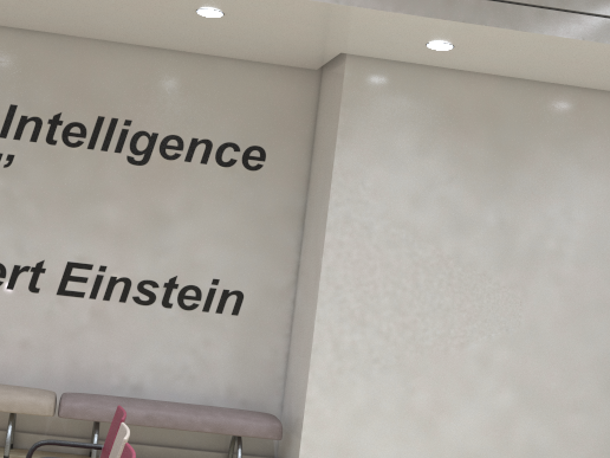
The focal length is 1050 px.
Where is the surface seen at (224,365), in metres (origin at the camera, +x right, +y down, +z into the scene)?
(-0.70, 1.17, 9.01)

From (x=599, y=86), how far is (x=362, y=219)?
2.17m

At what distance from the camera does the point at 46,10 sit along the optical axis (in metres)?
7.79

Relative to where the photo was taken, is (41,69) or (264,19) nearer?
(264,19)

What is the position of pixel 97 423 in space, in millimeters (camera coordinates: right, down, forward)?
(-1671, 1567, 8339)

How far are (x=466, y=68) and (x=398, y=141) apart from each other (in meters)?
0.77

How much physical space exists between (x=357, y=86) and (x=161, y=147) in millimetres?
1769

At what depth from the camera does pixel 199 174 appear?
8981mm

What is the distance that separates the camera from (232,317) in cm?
903

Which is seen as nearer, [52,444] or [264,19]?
[52,444]

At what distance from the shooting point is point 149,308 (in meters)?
8.88

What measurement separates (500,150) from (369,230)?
49.4 inches

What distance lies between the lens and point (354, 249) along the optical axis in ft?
27.5

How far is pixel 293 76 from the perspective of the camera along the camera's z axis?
9162mm

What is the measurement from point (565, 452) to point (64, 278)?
4350mm

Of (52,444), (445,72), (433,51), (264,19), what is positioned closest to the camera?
(52,444)

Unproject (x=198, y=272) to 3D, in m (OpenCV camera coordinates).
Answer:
(-0.92, 0.38, 8.97)

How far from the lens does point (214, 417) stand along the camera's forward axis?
844 cm

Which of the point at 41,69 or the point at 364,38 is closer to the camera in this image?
the point at 364,38

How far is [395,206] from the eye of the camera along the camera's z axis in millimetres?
8452

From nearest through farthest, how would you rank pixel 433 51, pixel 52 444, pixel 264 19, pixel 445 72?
pixel 52 444 < pixel 264 19 < pixel 433 51 < pixel 445 72

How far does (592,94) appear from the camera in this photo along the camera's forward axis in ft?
28.9

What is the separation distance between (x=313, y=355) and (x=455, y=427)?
51.0 inches
